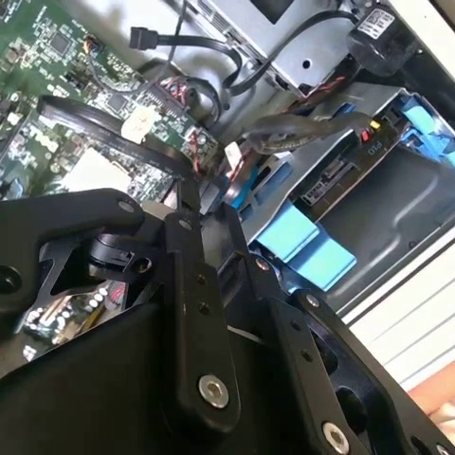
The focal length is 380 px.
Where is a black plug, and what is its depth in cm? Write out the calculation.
Position in the image: (144, 38)
Edges: (130, 38), (158, 38)
Apparent span = 158 - 130 = 28 px
Actual span ≈ 1.9 cm
Distance from the camera = focal length * actual span / apparent span = 380 * 1.9 / 28 = 25.8 cm
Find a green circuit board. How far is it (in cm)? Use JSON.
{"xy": [17, 47], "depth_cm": 28.5}
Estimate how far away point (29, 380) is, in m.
0.059
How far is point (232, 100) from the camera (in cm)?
31.0
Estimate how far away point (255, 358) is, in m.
0.085
